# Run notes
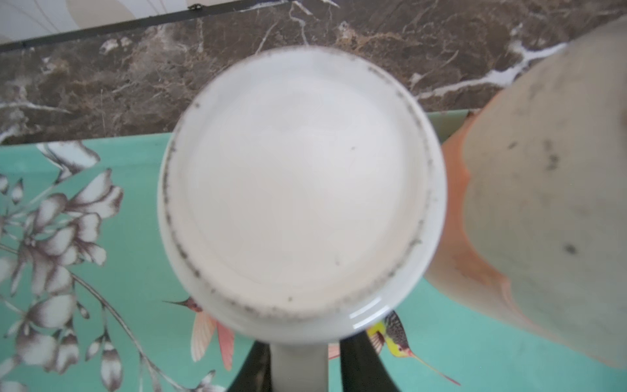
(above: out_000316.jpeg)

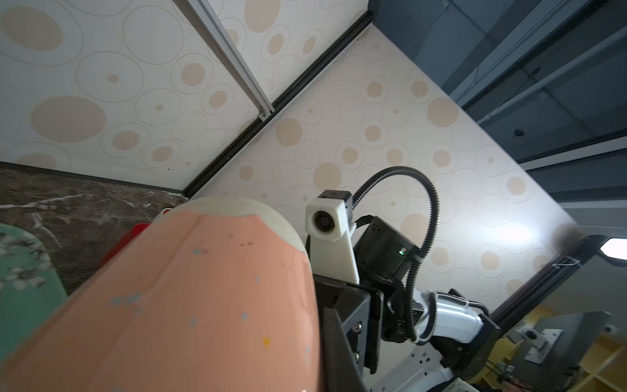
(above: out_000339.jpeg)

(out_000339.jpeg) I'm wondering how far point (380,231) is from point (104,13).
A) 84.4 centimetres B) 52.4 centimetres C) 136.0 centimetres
B) 52.4 centimetres
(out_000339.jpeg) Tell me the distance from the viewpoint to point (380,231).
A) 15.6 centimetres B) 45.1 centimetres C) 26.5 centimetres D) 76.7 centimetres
C) 26.5 centimetres
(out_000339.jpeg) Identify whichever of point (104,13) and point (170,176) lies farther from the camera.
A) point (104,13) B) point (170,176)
B) point (170,176)
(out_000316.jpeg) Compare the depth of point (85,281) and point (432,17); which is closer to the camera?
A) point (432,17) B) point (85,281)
B) point (85,281)
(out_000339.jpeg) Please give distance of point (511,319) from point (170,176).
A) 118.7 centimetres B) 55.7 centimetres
A) 118.7 centimetres
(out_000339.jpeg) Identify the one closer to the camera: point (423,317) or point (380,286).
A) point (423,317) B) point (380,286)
B) point (380,286)
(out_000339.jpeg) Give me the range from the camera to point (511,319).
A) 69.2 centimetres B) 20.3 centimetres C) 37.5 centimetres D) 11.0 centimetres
A) 69.2 centimetres
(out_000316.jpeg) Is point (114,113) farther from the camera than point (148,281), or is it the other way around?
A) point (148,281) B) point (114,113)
B) point (114,113)
